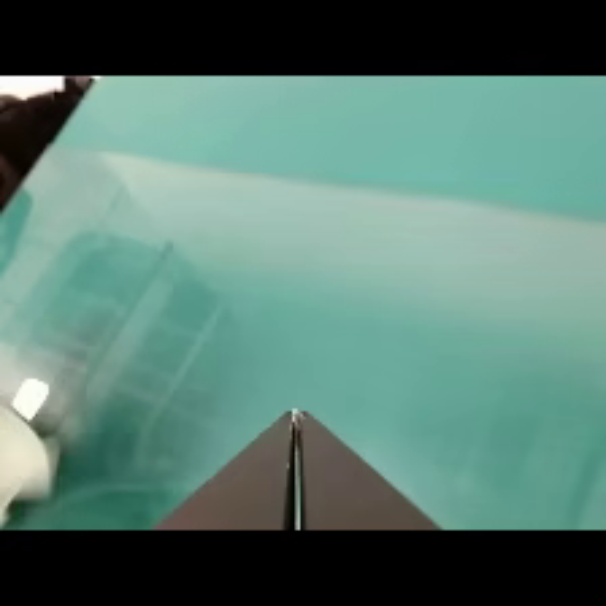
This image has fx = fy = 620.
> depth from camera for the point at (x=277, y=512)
around 10.9 cm
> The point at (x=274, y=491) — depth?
around 11.8 cm
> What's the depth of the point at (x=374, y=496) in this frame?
around 11.8 cm
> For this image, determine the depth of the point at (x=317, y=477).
around 13.3 cm
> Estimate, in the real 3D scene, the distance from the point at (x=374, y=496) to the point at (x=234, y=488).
around 2.7 cm
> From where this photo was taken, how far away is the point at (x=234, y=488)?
around 11.8 cm
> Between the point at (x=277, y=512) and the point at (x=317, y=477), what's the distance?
around 2.5 cm
